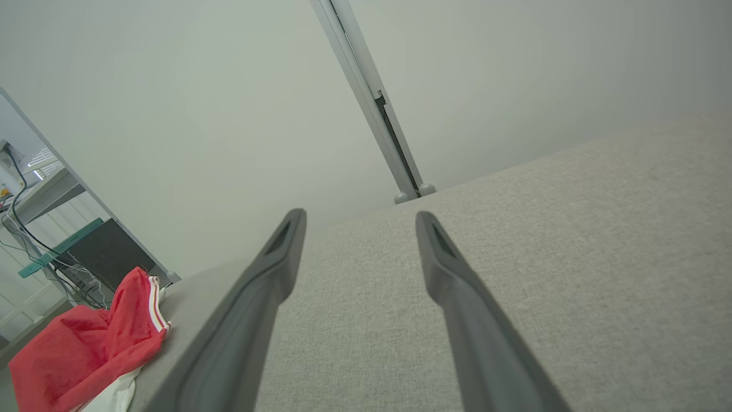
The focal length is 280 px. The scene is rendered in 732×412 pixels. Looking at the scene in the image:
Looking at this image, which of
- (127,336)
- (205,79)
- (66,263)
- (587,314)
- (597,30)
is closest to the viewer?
(587,314)

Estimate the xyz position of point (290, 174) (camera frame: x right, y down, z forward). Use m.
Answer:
(-0.198, -0.080, 0.751)

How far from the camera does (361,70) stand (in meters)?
0.60

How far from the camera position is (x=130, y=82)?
689mm

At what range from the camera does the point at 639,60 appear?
50.3 centimetres

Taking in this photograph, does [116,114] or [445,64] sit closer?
[445,64]

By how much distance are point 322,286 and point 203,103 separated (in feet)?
2.00

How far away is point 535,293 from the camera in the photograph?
209 mm

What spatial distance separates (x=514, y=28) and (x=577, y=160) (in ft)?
1.09

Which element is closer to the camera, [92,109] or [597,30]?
[597,30]

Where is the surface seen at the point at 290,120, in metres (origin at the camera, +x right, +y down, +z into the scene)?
(-0.180, -0.202, 0.675)

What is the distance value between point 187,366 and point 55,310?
10.588ft

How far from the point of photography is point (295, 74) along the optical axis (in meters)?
0.62

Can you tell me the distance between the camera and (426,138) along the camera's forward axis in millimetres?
651

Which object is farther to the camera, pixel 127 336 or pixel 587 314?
pixel 127 336

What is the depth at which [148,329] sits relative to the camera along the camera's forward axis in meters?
0.42

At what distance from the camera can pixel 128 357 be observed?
0.35 m

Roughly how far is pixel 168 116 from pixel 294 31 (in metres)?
0.42

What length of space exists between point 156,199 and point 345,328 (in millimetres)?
905

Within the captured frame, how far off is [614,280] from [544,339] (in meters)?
0.07

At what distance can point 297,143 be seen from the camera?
0.70 m

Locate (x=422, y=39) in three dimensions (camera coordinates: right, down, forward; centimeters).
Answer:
(11.5, -32.7, 54.8)

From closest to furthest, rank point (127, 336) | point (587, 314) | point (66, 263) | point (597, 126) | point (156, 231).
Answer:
1. point (587, 314)
2. point (127, 336)
3. point (597, 126)
4. point (156, 231)
5. point (66, 263)
